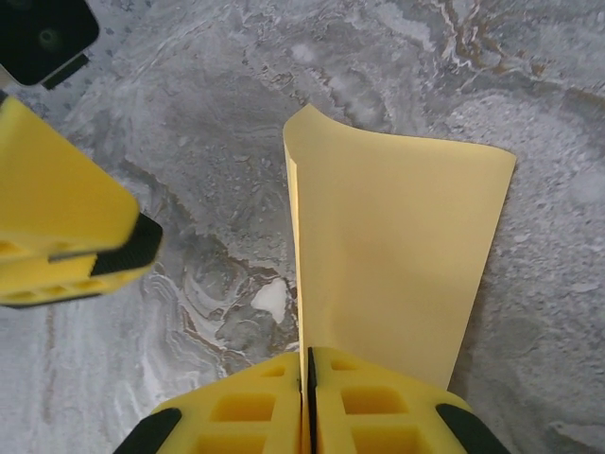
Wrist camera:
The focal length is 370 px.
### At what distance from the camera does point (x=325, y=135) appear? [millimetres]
194 mm

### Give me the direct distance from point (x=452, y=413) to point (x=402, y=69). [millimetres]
178 mm

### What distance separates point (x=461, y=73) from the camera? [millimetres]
171 mm

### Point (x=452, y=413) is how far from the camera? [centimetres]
6.1 cm

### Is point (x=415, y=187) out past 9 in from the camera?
No

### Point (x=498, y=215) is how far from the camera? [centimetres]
13.0 cm

